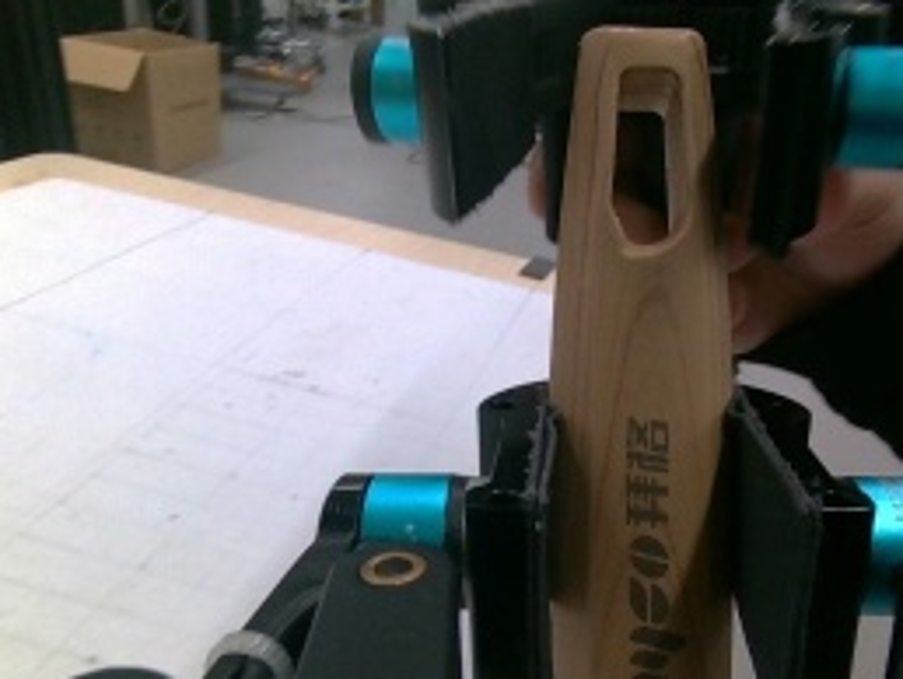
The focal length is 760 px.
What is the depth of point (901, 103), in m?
0.109
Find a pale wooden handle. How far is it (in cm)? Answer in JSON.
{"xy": [635, 502], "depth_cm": 8.5}
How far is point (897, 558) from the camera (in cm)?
7.6
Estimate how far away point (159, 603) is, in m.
0.262
